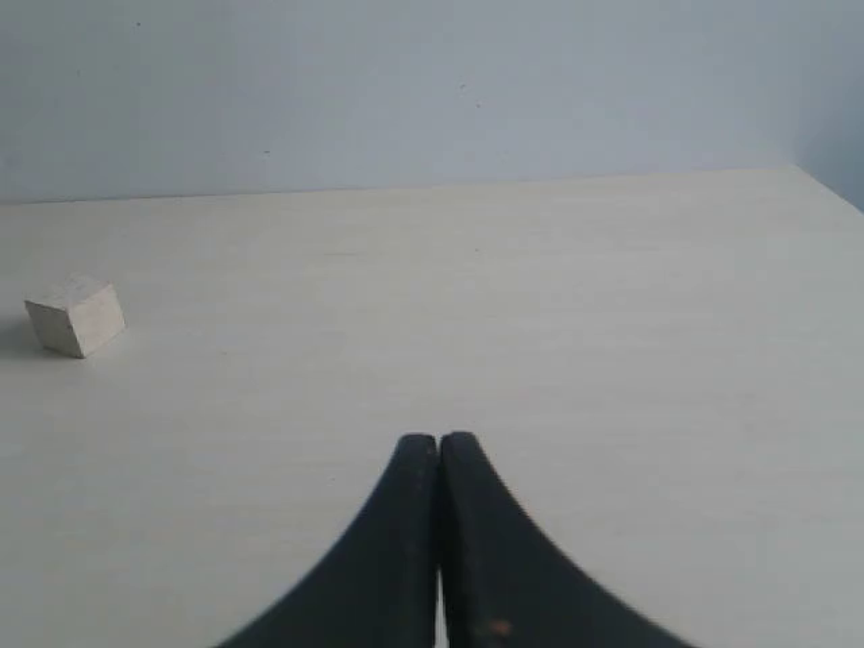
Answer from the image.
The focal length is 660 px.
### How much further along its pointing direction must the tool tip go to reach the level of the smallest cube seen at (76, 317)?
~30.7 centimeters

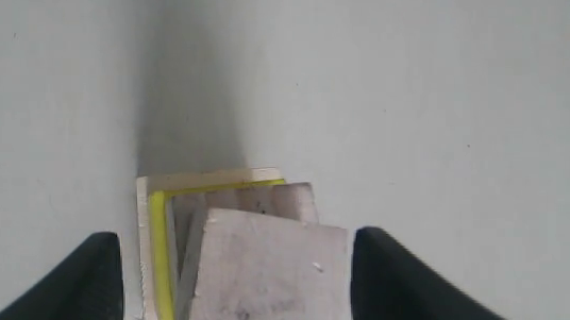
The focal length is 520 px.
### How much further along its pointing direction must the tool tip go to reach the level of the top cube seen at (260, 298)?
~1.0 centimeters

